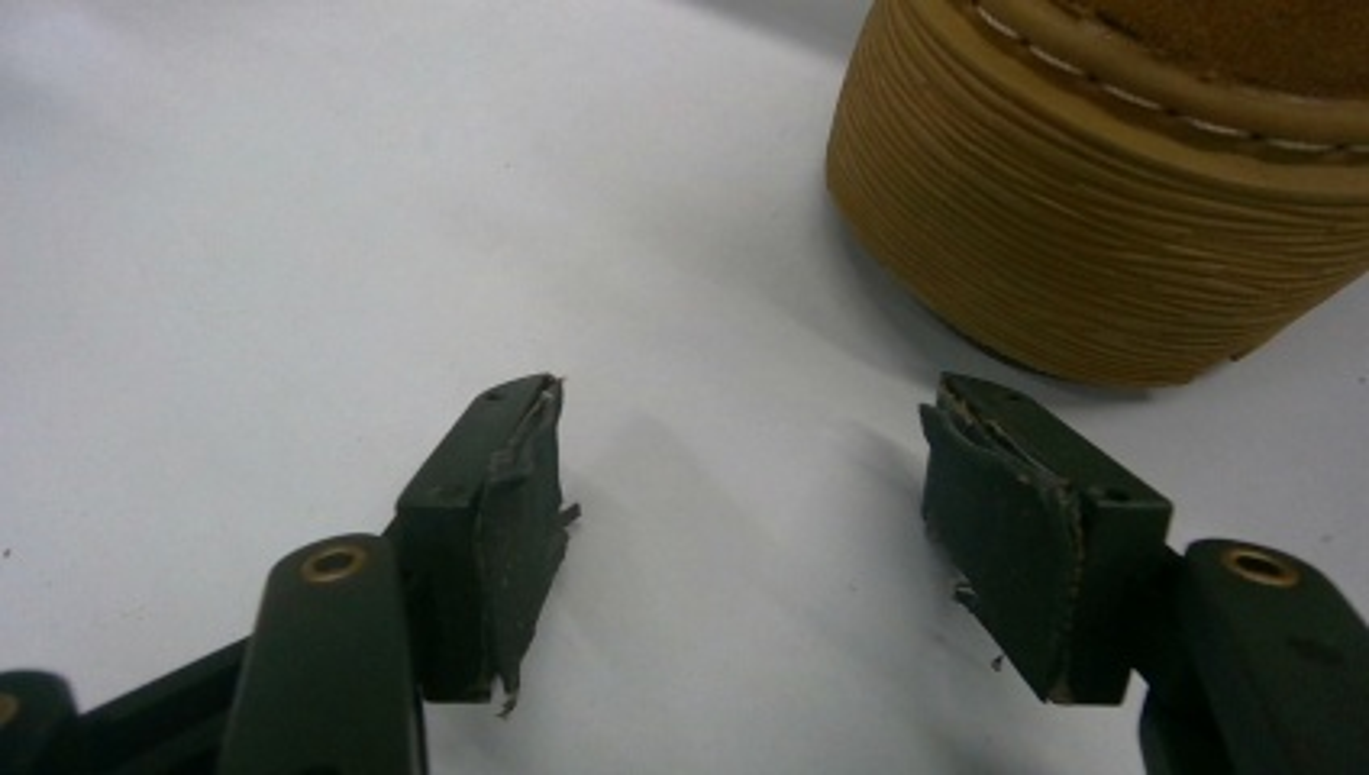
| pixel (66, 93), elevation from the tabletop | 0 millimeters |
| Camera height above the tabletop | 103 millimeters |
